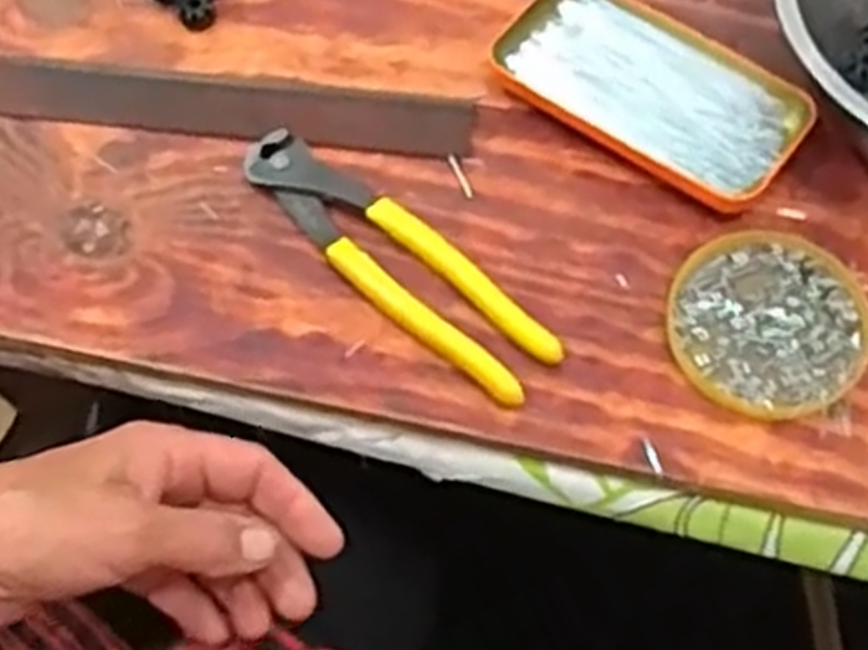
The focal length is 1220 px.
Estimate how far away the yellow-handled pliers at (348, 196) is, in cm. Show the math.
Edge pixels: (265, 135), (551, 368)
Real span parallel to the image plane ~ 16.1 cm
Apparent span = sqrt((551 - 265)**2 + (368 - 135)**2) = 369 px
Depth = focal length * real span / apparent span = 1220 * 16.1 / 369 = 53.2 cm
